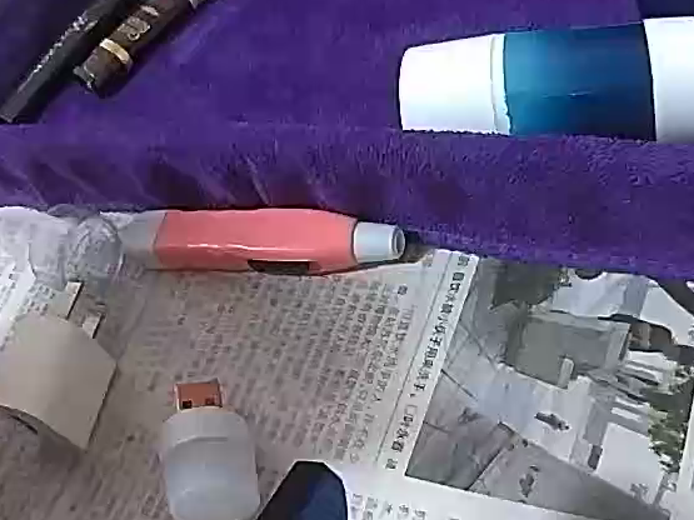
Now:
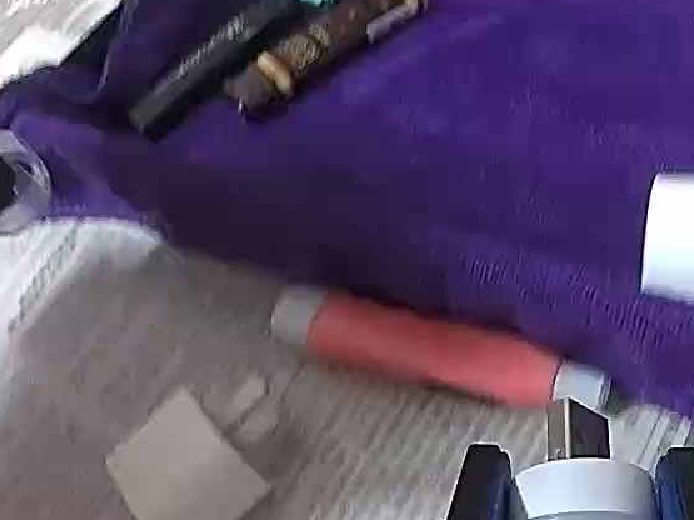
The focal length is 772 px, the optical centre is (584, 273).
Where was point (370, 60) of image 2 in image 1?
[195, 24]
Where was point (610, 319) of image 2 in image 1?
[379, 167]
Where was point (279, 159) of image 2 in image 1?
[125, 119]
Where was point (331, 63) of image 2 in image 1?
[163, 32]
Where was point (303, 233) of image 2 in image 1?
[136, 158]
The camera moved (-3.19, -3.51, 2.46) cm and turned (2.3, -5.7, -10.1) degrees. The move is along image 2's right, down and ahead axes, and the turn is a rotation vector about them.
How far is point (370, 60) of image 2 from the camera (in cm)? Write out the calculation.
In image 1: (195, 24)
Lens distortion: too large to triangulate
Depth by eye ≈ 25.7 cm
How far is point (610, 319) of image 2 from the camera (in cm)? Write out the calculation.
In image 1: (379, 167)
Lens distortion: too large to triangulate
Depth by eye ≈ 15.8 cm
